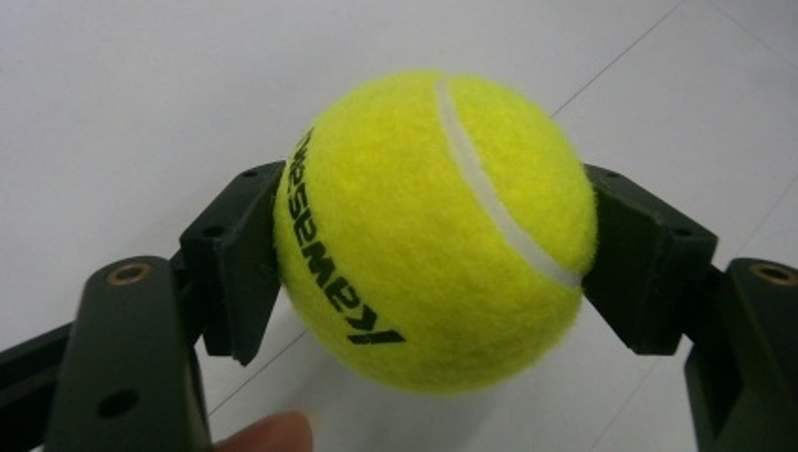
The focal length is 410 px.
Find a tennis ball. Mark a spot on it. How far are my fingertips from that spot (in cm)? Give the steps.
Where the fingertips would meet: pixel (417, 208), depth ≈ 10.8 cm
Tennis ball: pixel (435, 208), depth ≈ 6.9 cm
Forward = object depth - fingertip depth = 6.9 - 10.8 = -3.9 cm
Right of the fingertips ≈ 0.1 cm
Down from the fingertips ≈ 0.2 cm
Distance = sqrt(forward^2 + right^2 + down^2) = sqrt((-3.9)^2 + 0.1^2 + 0.2^2) = 3.9 cm
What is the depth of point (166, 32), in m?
0.17
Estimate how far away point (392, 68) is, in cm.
17.7
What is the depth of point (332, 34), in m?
0.18
